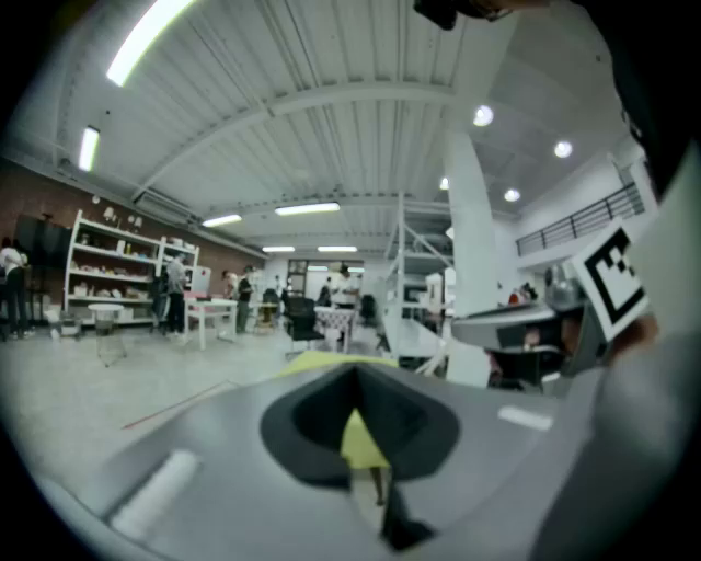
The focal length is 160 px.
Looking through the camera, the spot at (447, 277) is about 589.0 cm away.
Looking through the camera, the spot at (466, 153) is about 102.6 cm away.
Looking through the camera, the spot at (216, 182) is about 216.7 cm away.
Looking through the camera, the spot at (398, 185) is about 240.8 cm away.
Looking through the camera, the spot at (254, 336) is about 314.1 cm away.
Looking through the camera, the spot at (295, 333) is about 221.0 cm away.
